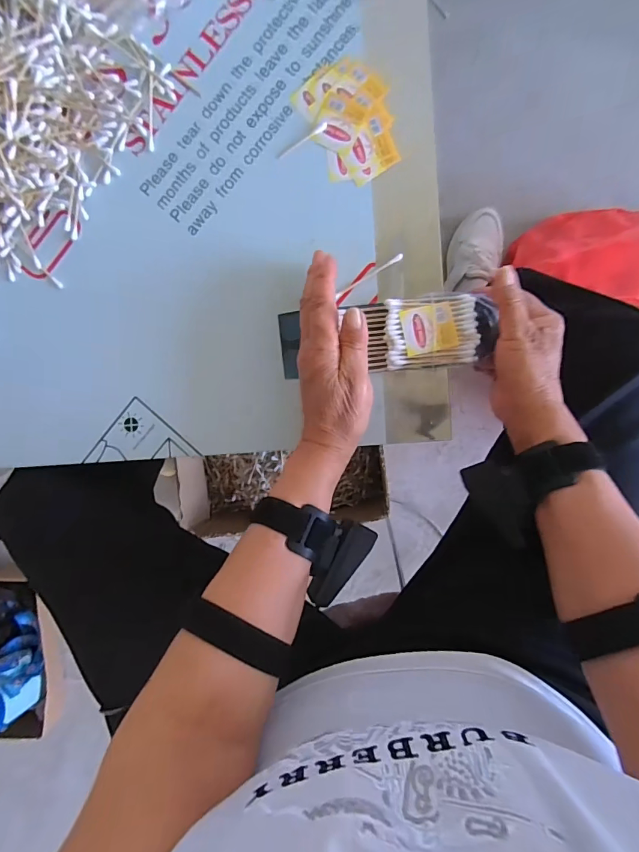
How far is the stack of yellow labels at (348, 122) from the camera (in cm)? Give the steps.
Opposite edges: (341, 60), (341, 181)
Actual size ~ 10.5 cm
Size in the image = 181 - 60 = 121 px
Focal length ~ 430 px
Depth = focal length * actual size / size in the image = 430 * 10.5 / 121 = 37.3 cm
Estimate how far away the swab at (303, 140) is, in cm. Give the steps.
Opposite edges: (279, 154), (327, 125)
Actual size ~ 4.9 cm
Size in the image = sqrt((327 - 279)**2 + (154 - 125)**2) = 56 px
Depth = focal length * actual size / size in the image = 430 * 4.9 / 56 = 37.6 cm
